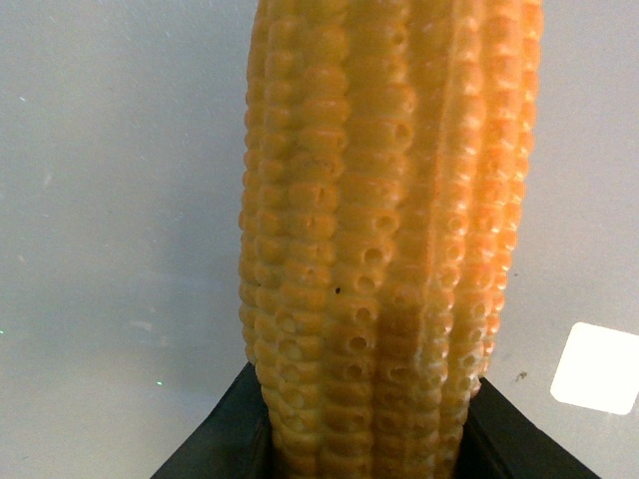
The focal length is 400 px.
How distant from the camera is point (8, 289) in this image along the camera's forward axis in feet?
0.50

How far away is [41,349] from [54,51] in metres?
0.11

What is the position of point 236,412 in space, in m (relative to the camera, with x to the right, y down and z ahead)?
(-0.014, 0.027, 0.064)

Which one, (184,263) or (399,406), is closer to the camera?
(399,406)

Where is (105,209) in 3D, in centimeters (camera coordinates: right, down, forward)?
(-8.1, -1.3, 15.0)

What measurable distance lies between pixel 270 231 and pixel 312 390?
26mm

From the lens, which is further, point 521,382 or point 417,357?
point 521,382

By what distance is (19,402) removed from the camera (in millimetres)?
155

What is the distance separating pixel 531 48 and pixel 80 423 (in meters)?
0.19

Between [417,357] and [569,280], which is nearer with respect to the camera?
[417,357]

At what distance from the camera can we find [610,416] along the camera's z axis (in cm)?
13.8

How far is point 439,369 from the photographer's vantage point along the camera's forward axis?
6.0cm

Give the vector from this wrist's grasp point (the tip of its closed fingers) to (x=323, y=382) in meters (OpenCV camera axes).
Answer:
(-0.007, -0.001, -0.039)

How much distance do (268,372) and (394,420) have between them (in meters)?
0.02

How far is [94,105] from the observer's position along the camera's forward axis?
146 mm

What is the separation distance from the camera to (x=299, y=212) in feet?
0.19

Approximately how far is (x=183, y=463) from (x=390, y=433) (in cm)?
3.1

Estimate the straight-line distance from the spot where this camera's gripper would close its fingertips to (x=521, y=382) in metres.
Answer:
0.08

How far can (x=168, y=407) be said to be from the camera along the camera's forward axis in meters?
0.15

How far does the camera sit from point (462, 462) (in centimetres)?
6.8

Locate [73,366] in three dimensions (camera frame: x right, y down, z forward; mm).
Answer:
(-96, 48, 154)

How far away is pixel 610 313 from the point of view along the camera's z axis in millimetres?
139

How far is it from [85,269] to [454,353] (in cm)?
14.3

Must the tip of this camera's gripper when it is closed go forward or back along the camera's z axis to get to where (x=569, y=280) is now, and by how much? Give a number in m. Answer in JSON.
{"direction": "forward", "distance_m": 0.039}

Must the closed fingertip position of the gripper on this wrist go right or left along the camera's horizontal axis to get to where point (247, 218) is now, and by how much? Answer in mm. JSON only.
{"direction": "left", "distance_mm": 20}
